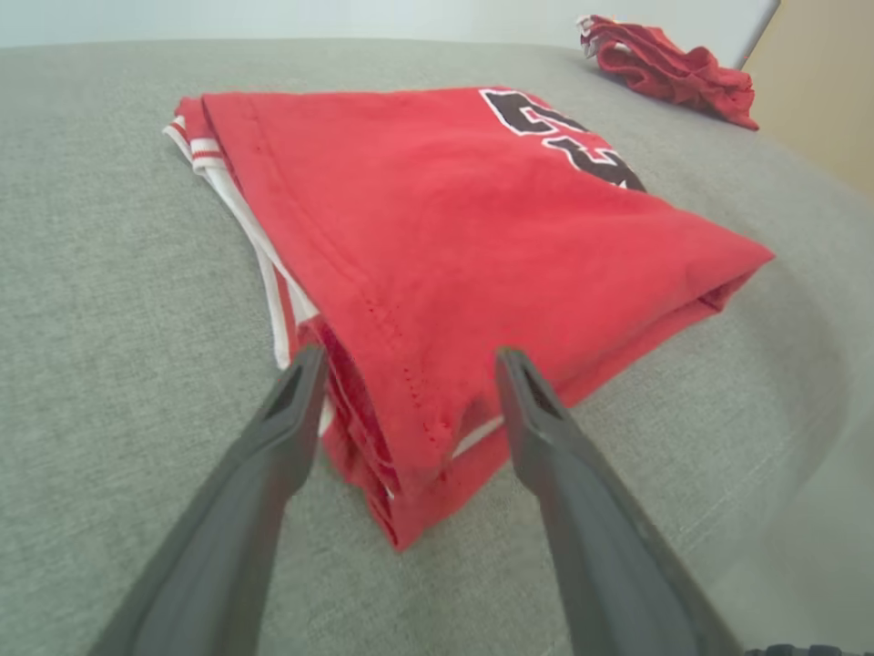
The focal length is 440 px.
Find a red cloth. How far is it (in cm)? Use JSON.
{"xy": [675, 76], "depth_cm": 38.7}
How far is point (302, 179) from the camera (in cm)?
16.1
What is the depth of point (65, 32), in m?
0.446
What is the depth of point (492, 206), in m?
0.171
